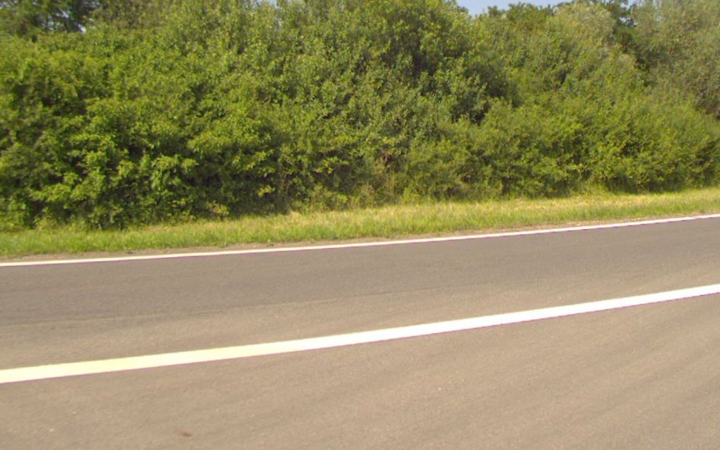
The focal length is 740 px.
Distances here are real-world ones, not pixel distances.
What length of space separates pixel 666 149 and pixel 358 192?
12.2m

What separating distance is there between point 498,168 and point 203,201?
870 centimetres

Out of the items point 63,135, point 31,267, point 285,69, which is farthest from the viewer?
point 285,69

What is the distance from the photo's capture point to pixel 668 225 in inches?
516

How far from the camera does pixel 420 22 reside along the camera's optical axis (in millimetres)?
22394

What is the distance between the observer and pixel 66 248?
10457mm

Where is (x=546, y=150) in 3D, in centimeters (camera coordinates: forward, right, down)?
(2132, 535, -209)

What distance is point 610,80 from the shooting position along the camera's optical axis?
25.3 metres

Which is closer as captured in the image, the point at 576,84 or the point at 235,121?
the point at 235,121

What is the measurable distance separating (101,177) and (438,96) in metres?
10.9

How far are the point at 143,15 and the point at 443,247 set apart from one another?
2406cm

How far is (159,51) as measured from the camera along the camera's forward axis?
60.2 ft

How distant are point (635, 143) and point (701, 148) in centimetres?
354

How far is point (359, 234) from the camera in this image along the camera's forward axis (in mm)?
12211

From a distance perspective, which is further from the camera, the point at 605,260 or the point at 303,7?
the point at 303,7

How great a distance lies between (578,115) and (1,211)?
16168 mm

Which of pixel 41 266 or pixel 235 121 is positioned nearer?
pixel 41 266

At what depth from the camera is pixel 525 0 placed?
198 ft

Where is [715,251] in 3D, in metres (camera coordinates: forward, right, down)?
(10.14, 4.73, 0.32)

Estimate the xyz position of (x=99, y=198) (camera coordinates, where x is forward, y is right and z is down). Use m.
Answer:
(13.63, -4.81, -0.48)

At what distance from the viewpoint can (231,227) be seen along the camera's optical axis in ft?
41.7

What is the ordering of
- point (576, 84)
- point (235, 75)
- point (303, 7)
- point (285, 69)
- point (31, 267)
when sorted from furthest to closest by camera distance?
1. point (576, 84)
2. point (303, 7)
3. point (285, 69)
4. point (235, 75)
5. point (31, 267)

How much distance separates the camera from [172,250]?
10760 mm
